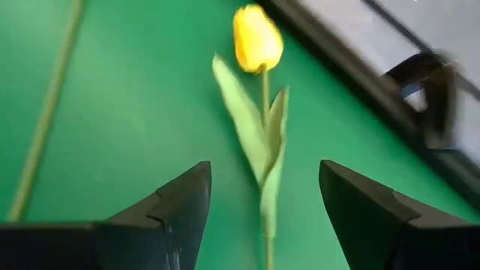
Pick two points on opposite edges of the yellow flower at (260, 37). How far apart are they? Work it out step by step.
Actual span ≈ 3.4 cm
Opposite edges: (234, 40), (280, 35)
Apparent span = √((280 - 234)² + (40 - 35)²) = 46 px
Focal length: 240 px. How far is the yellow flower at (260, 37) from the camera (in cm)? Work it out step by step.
Depth = focal length · actual span / apparent span = 240 · 3.4 / 46 = 17.7 cm
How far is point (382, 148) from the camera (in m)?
0.184
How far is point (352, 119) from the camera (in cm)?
18.8
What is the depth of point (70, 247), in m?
0.035
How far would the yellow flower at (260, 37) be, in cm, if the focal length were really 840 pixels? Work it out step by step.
Depth = focal length · actual span / apparent span = 840 · 3.4 / 46 = 62.1 cm
